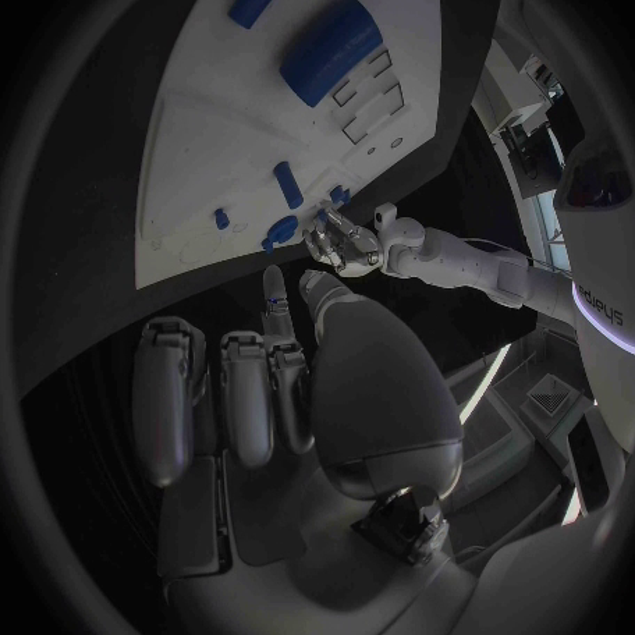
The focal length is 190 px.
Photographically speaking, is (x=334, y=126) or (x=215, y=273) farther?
(x=215, y=273)

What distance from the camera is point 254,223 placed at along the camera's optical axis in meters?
0.255

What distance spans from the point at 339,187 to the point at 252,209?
15.3 centimetres

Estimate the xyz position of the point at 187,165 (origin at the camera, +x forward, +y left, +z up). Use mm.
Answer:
(99, 94, 87)

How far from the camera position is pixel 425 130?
0.232 metres

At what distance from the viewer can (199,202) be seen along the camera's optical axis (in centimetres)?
14.0

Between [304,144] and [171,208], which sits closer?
[171,208]

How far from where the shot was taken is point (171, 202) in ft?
0.381

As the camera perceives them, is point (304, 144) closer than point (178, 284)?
Yes

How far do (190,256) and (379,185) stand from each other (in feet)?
1.362

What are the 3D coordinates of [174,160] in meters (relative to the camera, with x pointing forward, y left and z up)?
(0.089, 0.098, 0.085)

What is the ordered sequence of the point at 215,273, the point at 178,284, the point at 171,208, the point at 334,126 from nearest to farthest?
the point at 171,208 → the point at 334,126 → the point at 178,284 → the point at 215,273

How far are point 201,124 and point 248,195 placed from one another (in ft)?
0.325

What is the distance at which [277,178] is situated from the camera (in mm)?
166

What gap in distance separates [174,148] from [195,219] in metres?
0.079

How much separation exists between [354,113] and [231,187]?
129 millimetres

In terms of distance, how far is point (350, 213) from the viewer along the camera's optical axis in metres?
0.488

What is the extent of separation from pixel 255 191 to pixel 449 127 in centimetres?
39.4

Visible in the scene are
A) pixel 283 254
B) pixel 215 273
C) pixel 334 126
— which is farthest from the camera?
pixel 283 254

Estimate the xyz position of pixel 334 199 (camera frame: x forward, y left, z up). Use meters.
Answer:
(0.292, -0.029, 0.158)

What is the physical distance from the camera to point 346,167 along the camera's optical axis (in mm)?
248

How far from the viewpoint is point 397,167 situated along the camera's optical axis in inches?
13.67

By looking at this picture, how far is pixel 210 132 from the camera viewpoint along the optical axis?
91mm
